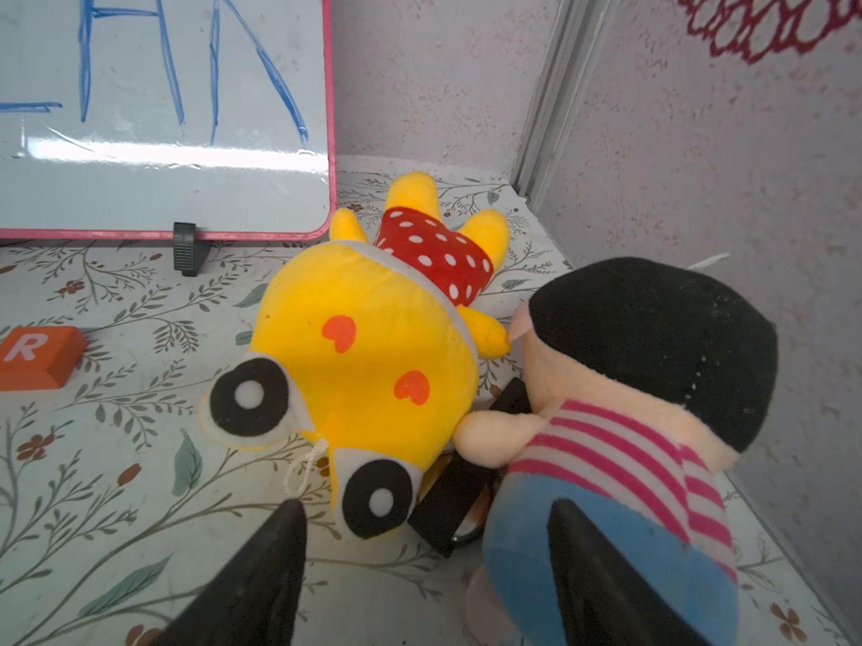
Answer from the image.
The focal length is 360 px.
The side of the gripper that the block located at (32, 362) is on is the left.
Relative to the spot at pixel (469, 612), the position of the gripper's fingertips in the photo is higher.
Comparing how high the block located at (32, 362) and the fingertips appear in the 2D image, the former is higher.
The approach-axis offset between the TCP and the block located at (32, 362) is 9.3 cm.
